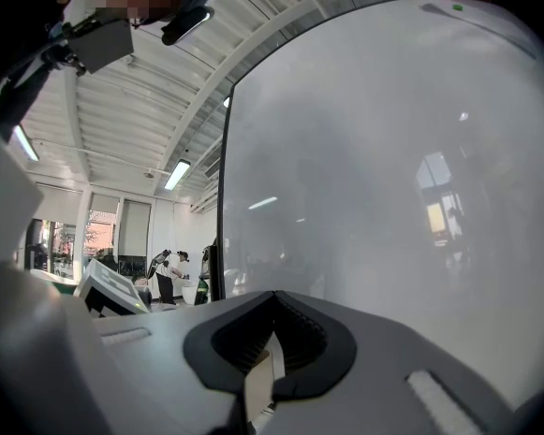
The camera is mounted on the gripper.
As for the spot at pixel (211, 251) and the whiteboard near (395, 171), the farther away is the spot at pixel (211, 251).
The depth at the spot at pixel (169, 201) is 3.75 meters.
The spot at pixel (377, 152) appears at a camera distance of 0.12 meters.
